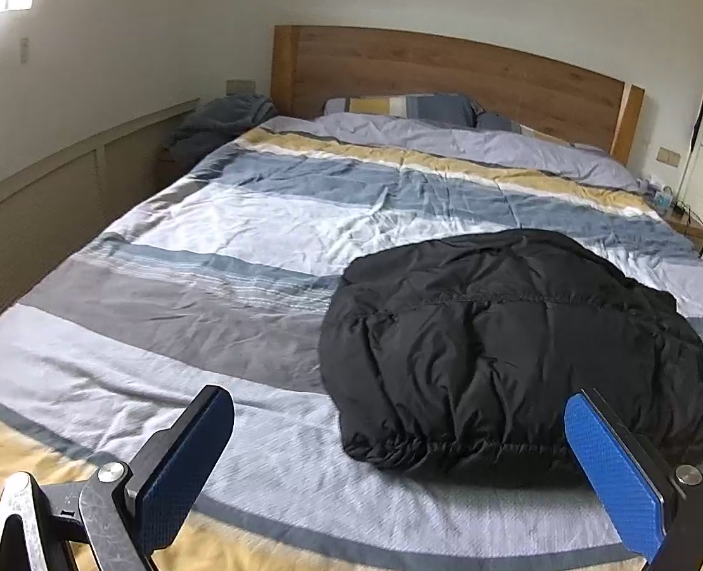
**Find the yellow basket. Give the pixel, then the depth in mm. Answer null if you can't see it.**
null

**The folded black puffy quilted jacket at (518, 352) — depth in mm? Answer null if you can't see it.**
357 mm

